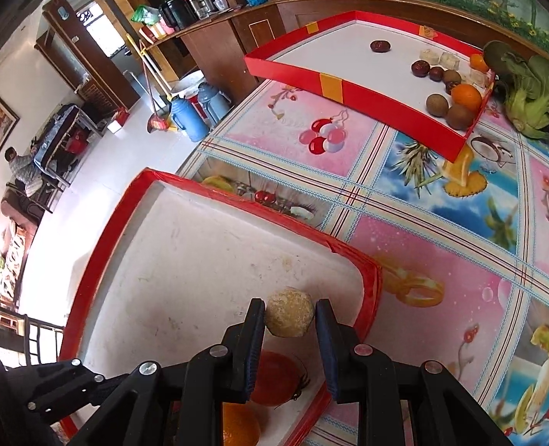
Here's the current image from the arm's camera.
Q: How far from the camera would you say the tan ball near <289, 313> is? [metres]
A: 0.105 metres
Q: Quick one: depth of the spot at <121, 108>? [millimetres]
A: 2507 millimetres
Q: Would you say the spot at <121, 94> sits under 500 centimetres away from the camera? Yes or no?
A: yes
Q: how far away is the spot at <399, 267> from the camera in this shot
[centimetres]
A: 13.0 centimetres
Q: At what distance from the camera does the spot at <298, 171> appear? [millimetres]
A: 183 millimetres
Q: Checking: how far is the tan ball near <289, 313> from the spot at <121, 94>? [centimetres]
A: 366.6 centimetres
